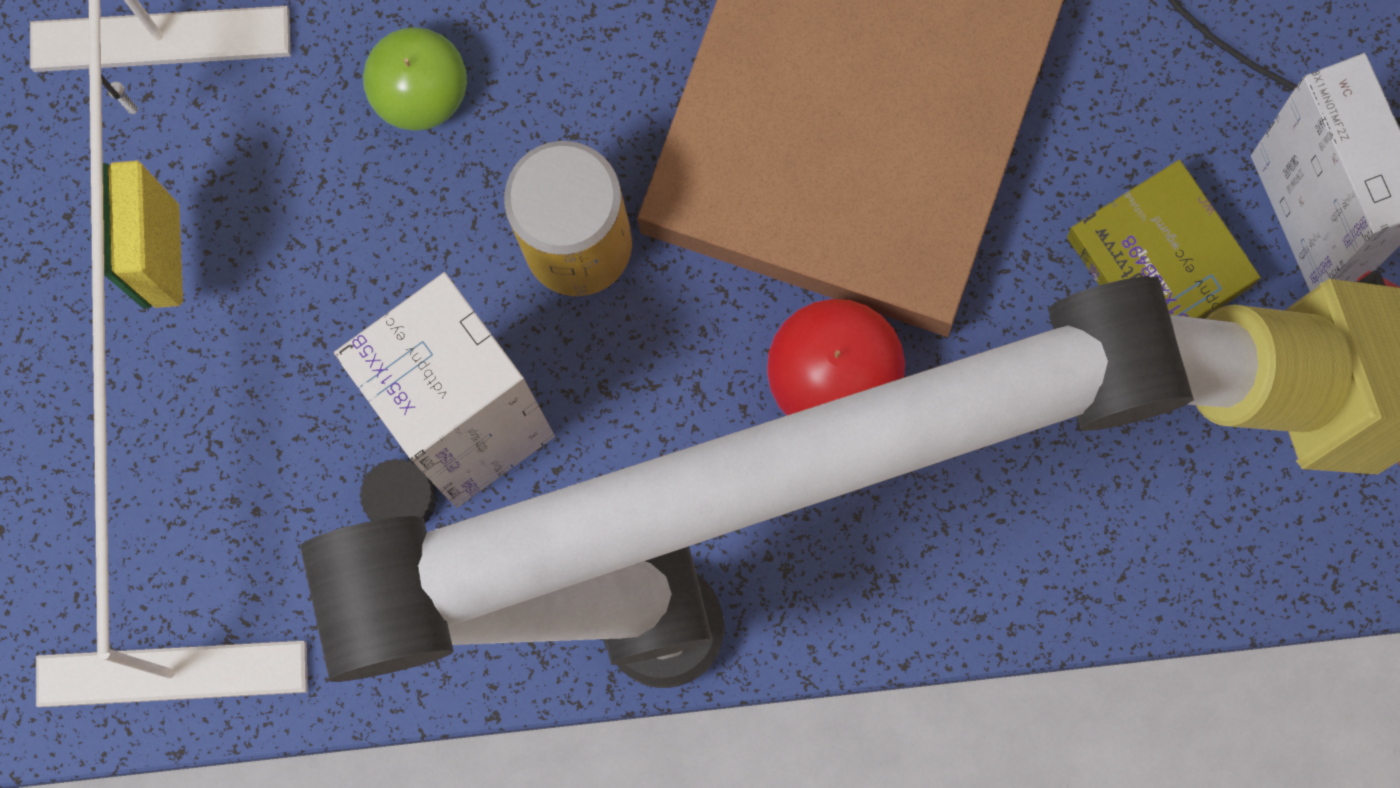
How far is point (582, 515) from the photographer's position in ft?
3.751

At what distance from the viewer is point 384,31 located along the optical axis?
64.66 inches

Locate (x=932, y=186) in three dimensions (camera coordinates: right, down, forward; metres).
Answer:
(0.138, -0.123, 1.573)

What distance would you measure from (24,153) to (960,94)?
577 mm

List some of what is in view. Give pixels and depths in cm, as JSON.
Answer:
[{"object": "can", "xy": [569, 217], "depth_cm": 149.3}, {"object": "box", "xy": [446, 391], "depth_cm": 140.0}]

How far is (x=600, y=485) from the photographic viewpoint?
115.5 cm

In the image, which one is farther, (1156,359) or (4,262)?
(4,262)

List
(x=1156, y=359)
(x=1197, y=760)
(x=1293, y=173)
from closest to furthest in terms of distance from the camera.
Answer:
(x=1156, y=359) → (x=1293, y=173) → (x=1197, y=760)

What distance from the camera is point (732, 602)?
157.4 cm

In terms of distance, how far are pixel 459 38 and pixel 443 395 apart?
32.7 cm

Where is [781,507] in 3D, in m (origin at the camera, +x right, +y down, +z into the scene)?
(0.036, 0.050, 1.176)

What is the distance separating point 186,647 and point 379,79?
35.7 cm

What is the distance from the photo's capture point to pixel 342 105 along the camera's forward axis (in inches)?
64.37

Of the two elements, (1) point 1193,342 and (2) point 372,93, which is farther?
(2) point 372,93

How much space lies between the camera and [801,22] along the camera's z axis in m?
1.593

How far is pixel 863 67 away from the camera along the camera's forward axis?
5.207 ft

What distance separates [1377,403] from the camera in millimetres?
1284

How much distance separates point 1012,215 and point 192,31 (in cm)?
51.7
